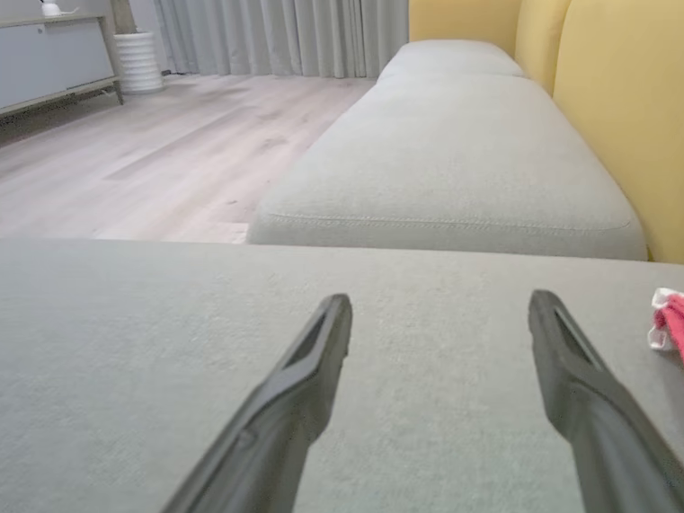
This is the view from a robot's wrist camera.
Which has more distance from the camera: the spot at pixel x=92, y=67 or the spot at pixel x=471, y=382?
The spot at pixel x=92, y=67.
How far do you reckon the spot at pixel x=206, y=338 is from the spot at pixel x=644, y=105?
70.6 cm.
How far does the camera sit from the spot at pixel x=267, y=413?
7.8 cm.
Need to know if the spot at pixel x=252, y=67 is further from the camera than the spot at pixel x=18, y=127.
Yes.
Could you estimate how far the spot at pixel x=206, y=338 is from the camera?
32.1 cm.
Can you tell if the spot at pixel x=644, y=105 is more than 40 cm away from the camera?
Yes.
